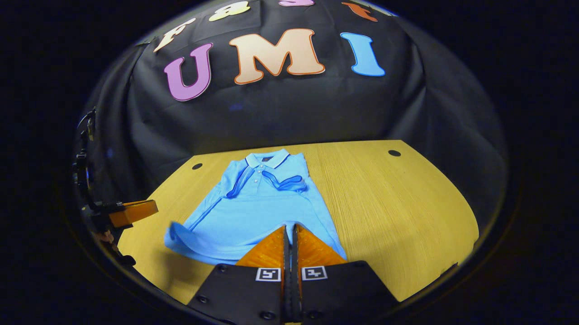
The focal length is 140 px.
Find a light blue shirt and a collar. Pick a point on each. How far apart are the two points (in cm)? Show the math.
Light blue shirt: pixel (264, 197), depth: about 34.8 cm
Collar: pixel (254, 158), depth: about 53.3 cm
Offset in the image plane: about 14.1 cm
Depth offset = 53.3 - 34.8 = 18.5 cm
Distance = sqrt(offset in the image plane^2 + depth offset^2) = sqrt(14.1^2 + 18.5^2) = 23.3 cm
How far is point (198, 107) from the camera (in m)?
0.49
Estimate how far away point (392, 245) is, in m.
0.18
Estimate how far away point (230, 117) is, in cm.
54.0
